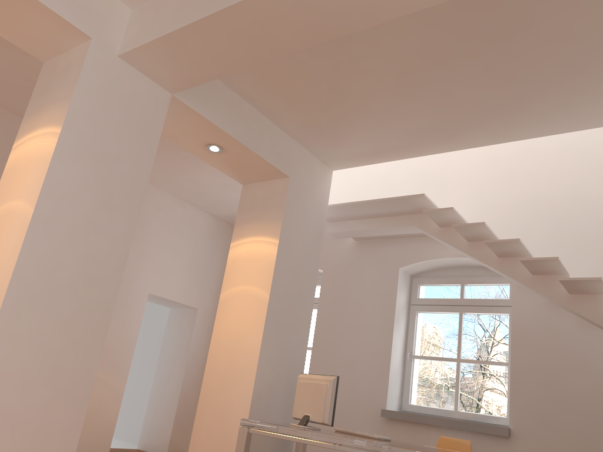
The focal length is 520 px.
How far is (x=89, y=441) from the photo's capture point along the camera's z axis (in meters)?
6.05

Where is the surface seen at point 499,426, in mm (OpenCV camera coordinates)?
(1879, 1907, 4952)

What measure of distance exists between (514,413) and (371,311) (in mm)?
1919

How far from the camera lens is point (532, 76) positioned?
3789 millimetres

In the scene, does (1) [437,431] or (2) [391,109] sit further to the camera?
(1) [437,431]

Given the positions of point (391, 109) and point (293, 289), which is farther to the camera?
point (293, 289)

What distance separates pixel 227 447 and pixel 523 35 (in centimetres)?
390

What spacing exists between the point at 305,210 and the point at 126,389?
501cm

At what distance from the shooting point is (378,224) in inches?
230

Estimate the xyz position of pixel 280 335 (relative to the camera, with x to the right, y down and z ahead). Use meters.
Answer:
(-0.20, 1.01, 4.83)

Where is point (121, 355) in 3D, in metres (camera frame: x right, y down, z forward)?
(-2.24, 1.60, 6.47)

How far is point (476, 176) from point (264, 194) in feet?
8.45

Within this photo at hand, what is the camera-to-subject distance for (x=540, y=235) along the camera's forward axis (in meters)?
5.44

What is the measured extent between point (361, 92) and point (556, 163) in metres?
2.63

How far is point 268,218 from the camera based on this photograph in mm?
5114

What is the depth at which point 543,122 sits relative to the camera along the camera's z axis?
431 centimetres

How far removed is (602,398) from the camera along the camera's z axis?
182 inches

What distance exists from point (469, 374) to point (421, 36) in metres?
5.36

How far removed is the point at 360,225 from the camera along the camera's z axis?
5989mm

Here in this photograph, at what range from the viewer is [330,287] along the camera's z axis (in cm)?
675

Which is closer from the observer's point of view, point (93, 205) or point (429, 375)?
point (93, 205)

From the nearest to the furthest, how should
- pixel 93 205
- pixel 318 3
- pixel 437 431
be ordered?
pixel 318 3
pixel 93 205
pixel 437 431

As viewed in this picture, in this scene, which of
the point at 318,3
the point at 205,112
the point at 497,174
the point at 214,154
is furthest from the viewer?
the point at 497,174
